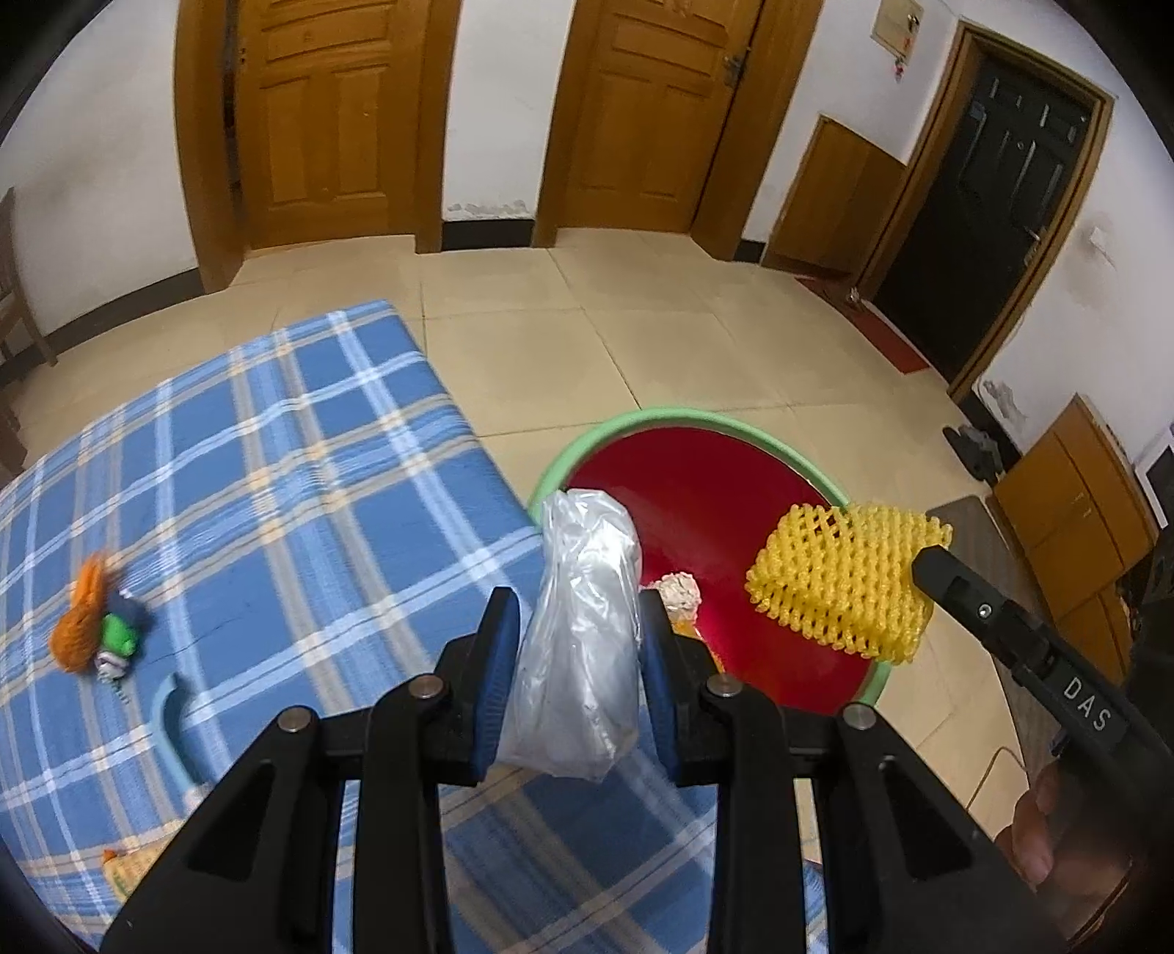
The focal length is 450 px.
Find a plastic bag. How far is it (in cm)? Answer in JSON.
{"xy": [572, 710], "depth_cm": 9.2}
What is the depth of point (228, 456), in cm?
20.4
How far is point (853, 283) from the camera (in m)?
2.10
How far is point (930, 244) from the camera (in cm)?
168.1
